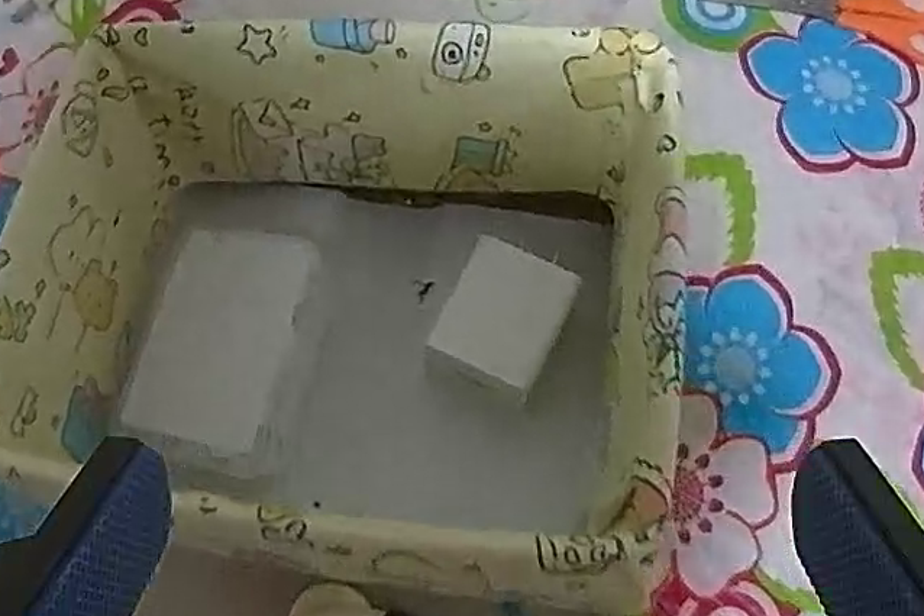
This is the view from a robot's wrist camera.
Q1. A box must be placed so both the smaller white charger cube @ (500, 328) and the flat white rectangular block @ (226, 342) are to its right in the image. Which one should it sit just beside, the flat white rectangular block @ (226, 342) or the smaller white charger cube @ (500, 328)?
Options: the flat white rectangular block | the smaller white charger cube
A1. the flat white rectangular block

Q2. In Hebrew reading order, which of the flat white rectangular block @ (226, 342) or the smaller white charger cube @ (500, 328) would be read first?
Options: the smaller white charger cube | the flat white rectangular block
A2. the smaller white charger cube

